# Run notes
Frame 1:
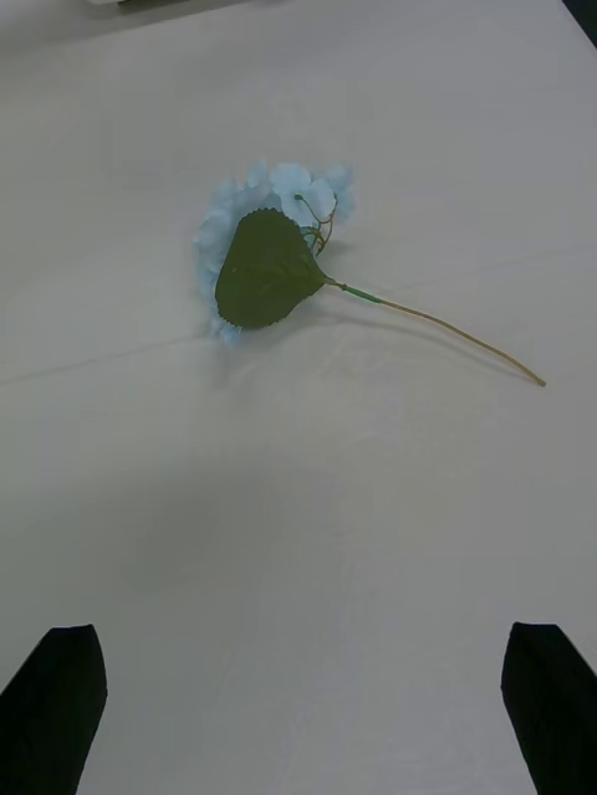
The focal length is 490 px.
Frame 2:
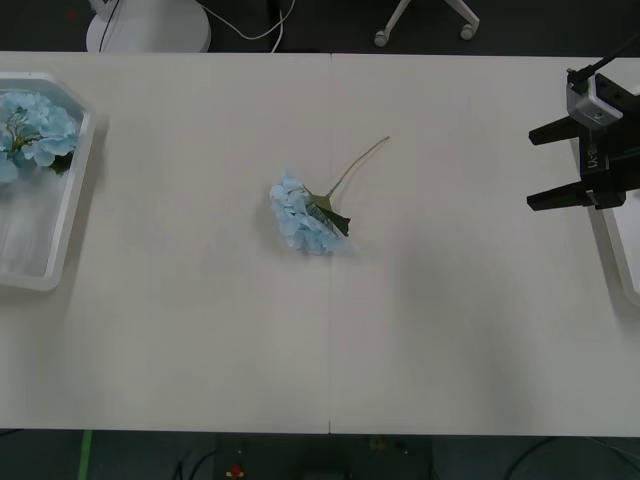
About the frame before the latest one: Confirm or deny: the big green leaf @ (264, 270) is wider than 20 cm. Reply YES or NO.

NO.

